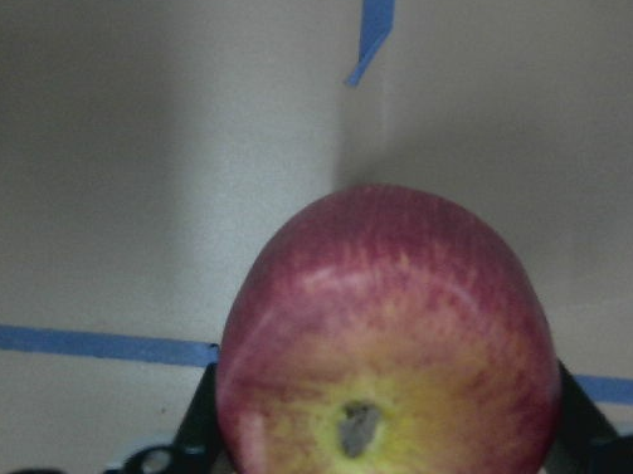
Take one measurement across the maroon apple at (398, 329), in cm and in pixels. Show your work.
Physical span ≈ 6.4 cm
Edges: (225, 329), (548, 329)
Apparent span = 548 - 225 = 323 px
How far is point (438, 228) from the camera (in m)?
0.118
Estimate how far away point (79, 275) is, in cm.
21.0
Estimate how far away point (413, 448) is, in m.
0.105
